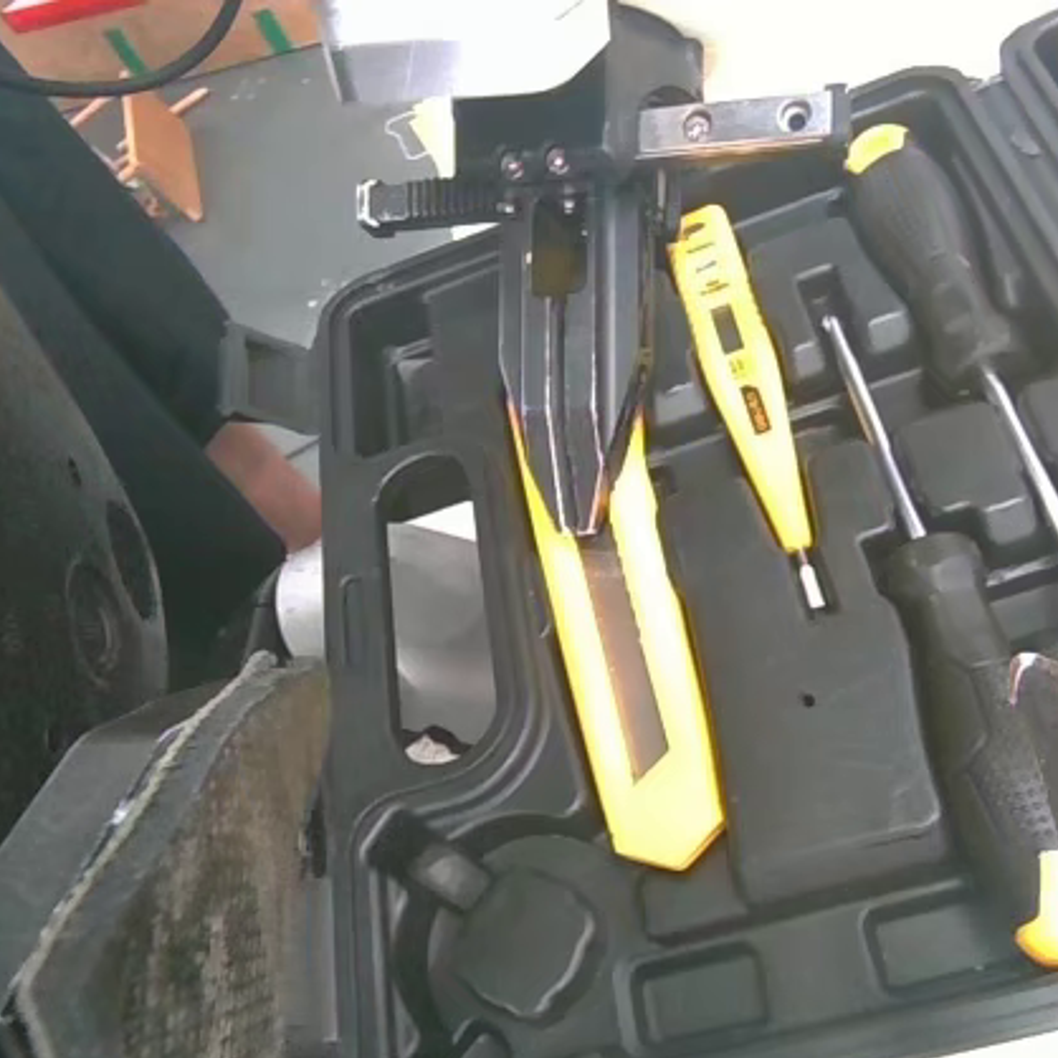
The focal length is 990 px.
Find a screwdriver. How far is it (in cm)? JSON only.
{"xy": [985, 758], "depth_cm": 17.7}
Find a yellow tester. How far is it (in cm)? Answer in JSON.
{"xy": [737, 355], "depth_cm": 23.2}
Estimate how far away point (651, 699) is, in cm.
20.5
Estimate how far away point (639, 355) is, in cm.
21.5
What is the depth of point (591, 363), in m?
0.210
